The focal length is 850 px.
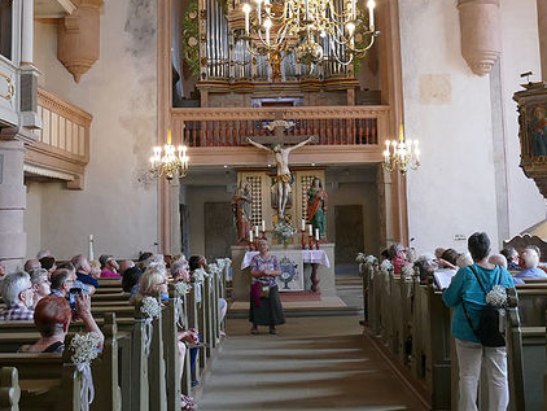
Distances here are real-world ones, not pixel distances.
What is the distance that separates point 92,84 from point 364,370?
32.4 ft

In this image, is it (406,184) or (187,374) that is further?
(406,184)

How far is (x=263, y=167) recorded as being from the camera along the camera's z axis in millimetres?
17064

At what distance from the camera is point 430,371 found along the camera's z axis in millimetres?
6836

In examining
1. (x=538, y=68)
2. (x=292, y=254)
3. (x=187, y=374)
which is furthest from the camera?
(x=538, y=68)

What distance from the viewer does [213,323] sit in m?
10.1

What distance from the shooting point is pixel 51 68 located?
54.2 ft

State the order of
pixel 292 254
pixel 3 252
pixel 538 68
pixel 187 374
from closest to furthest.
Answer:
1. pixel 187 374
2. pixel 3 252
3. pixel 292 254
4. pixel 538 68

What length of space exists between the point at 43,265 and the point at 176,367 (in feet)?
8.63

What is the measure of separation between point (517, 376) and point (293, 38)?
650cm

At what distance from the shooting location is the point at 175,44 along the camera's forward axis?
21693 millimetres

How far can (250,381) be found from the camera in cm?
817

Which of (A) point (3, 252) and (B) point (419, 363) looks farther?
(A) point (3, 252)

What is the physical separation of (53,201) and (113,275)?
6.77 meters

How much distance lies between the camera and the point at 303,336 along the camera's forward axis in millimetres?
11318

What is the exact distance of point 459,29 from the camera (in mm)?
16855

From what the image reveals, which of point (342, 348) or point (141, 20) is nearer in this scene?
point (342, 348)

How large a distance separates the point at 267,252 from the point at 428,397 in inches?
250

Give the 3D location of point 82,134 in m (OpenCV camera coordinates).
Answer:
(-3.63, -1.36, 16.01)

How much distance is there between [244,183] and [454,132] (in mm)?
4312

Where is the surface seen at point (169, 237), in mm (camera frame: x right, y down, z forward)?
(-1991, 603, 16311)

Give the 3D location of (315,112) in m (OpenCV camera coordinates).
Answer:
(0.83, -1.85, 16.71)

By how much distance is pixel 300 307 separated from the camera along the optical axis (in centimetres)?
1406
